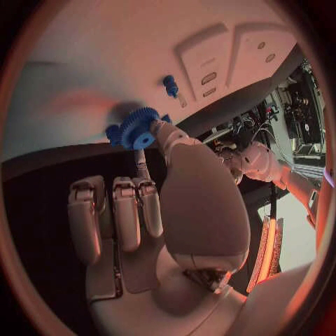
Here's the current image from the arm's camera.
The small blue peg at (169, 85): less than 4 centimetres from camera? No
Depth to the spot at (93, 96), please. 6.4 centimetres
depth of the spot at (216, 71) 8.6 centimetres
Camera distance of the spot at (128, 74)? 6.5 centimetres
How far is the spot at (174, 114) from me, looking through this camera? 18.2 centimetres
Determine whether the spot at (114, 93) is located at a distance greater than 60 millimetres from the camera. Yes
